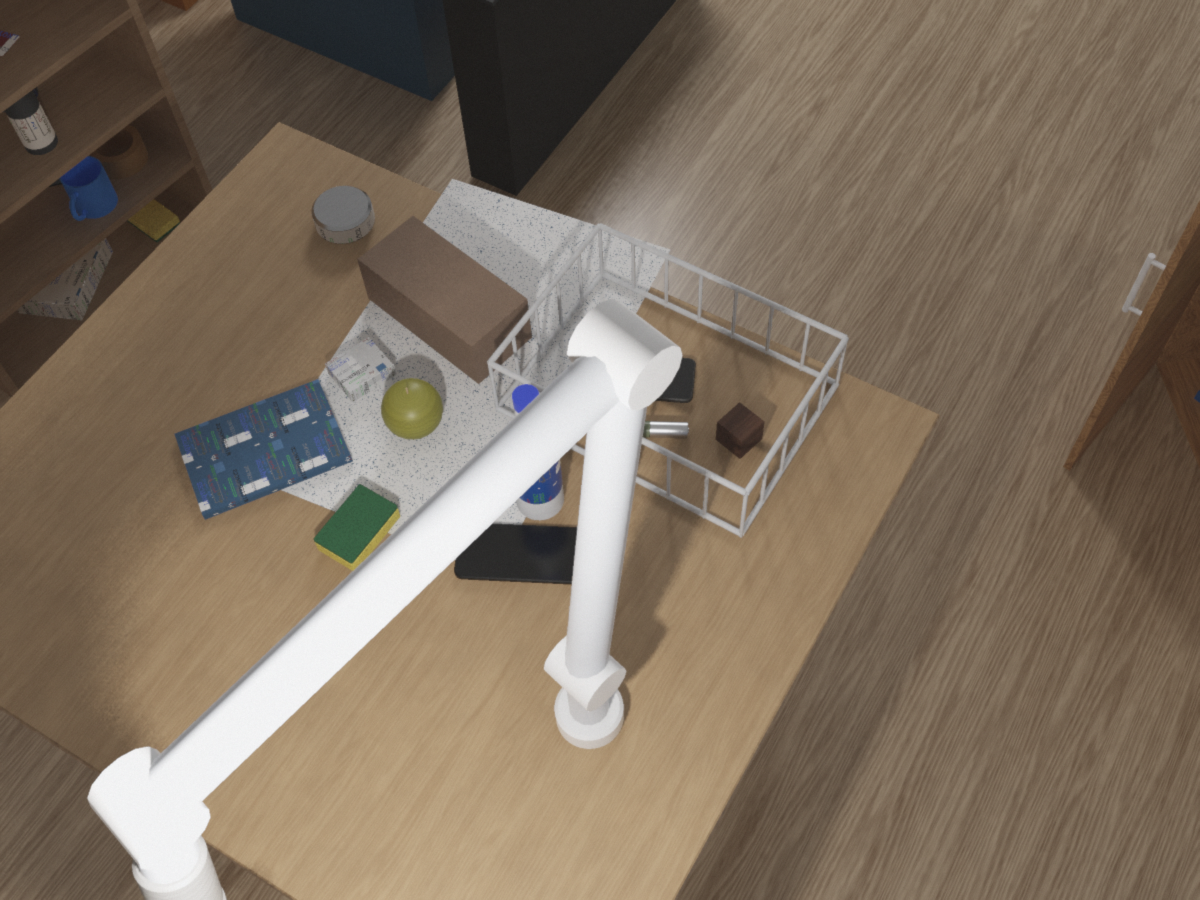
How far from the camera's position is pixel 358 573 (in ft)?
3.180

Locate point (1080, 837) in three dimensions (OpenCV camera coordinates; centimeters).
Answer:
(76.7, 61.9, 213.9)

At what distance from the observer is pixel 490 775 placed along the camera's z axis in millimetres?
1484

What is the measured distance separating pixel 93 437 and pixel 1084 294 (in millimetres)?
1924

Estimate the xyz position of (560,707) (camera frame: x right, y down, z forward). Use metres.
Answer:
(-0.044, 0.286, 1.486)

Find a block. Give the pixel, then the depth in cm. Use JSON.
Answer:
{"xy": [739, 430], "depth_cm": 166.0}

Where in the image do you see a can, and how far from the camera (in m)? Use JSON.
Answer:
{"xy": [343, 214], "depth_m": 1.876}

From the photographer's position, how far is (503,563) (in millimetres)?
1611

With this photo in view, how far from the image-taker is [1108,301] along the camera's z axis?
2694 mm

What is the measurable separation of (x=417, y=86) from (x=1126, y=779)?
6.708ft

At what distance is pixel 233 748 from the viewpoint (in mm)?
952

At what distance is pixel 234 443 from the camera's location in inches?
67.36

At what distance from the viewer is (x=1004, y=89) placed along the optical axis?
3013 millimetres

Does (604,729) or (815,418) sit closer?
(604,729)

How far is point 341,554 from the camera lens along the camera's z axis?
63.06 inches

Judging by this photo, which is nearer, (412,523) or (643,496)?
(412,523)

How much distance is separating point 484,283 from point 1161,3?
2196 mm

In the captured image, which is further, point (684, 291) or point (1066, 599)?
point (684, 291)

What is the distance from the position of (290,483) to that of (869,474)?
725 mm
